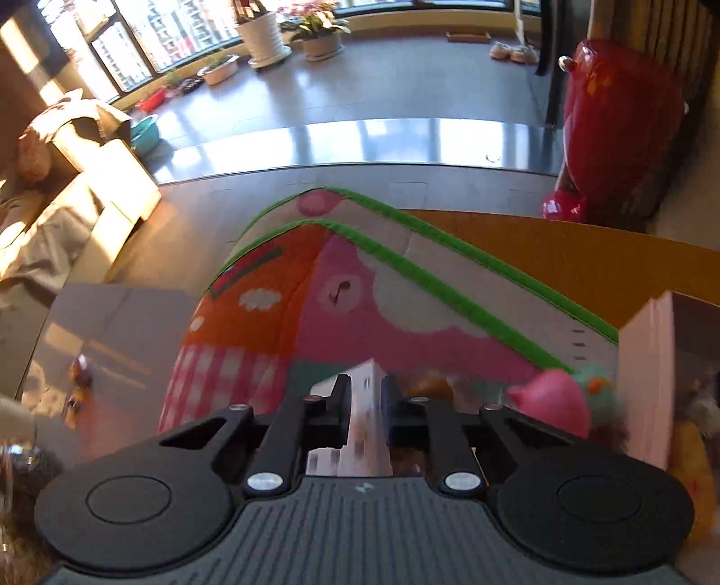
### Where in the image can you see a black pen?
Not in the image

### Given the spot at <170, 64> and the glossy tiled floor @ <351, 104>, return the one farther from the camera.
spot at <170, 64>

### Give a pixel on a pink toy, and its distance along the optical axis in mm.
<558, 400>, 150 mm

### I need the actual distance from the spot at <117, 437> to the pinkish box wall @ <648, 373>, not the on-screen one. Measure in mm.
581

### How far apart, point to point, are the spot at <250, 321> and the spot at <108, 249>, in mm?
1305

